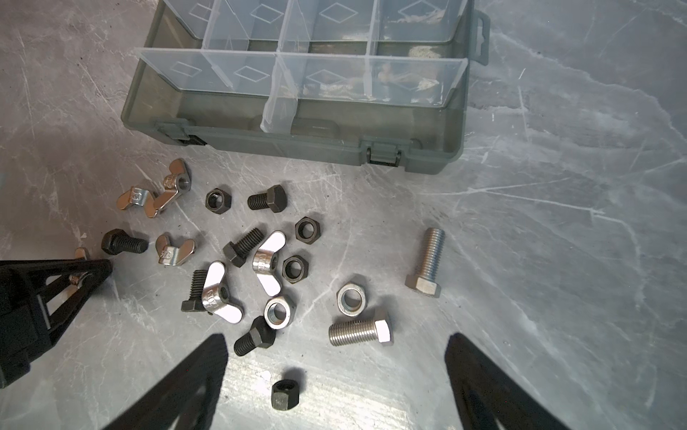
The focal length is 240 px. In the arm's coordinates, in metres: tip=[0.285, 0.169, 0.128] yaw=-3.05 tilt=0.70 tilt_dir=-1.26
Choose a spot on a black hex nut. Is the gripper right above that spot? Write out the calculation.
Black hex nut: at (218, 199)
Where the gripper would land: (357, 303)
Gap right in the picture ≈ -0.138 m
Gap up in the picture ≈ 0.091 m
Picture right, in the arm's axes = (cos(yaw), sin(yaw)) = (cos(-3.05), sin(-3.05)) = (-0.996, -0.091)
Picture up, in the arm's axes = (-sin(yaw), cos(yaw)) = (0.091, -0.996)
Move = gap right * picture right + gap up * picture up = -0.138 * (-0.996, -0.091) + 0.091 * (0.091, -0.996) = (0.146, -0.078) m
Target = tip + move = (0.285, 0.169) + (0.146, -0.078) = (0.431, 0.091) m
Length of the move = sqrt(0.146^2 + (-0.078)^2) = 0.166 m
Lined up (within 0.02 m)? 0.166 >= 0.02, so no
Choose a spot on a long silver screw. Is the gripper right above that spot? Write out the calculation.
Long silver screw: at (420, 281)
Where the gripper would land: (357, 303)
Gap right in the picture ≈ 0.050 m
Gap up in the picture ≈ 0.018 m
Picture right, in the arm's axes = (cos(yaw), sin(yaw)) = (cos(-3.05), sin(-3.05)) = (-0.996, -0.091)
Picture up, in the arm's axes = (-sin(yaw), cos(yaw)) = (0.091, -0.996)
Move = gap right * picture right + gap up * picture up = 0.050 * (-0.996, -0.091) + 0.018 * (0.091, -0.996) = (-0.048, -0.022) m
Target = tip + move = (0.285, 0.169) + (-0.048, -0.022) = (0.237, 0.147) m
Length of the move = sqrt((-0.048)^2 + (-0.022)^2) = 0.053 m
Lined up (within 0.02 m)? 0.053 >= 0.02, so no
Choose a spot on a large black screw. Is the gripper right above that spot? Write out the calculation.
Large black screw: at (118, 242)
Where the gripper would land: (357, 303)
Gap right in the picture ≈ -0.233 m
Gap up in the picture ≈ 0.051 m
Picture right, in the arm's axes = (cos(yaw), sin(yaw)) = (cos(-3.05), sin(-3.05)) = (-0.996, -0.091)
Picture up, in the arm's axes = (-sin(yaw), cos(yaw)) = (0.091, -0.996)
Move = gap right * picture right + gap up * picture up = -0.233 * (-0.996, -0.091) + 0.051 * (0.091, -0.996) = (0.237, -0.030) m
Target = tip + move = (0.285, 0.169) + (0.237, -0.030) = (0.522, 0.139) m
Length of the move = sqrt(0.237^2 + (-0.030)^2) = 0.239 m
Lined up (within 0.02 m)? 0.239 >= 0.02, so no
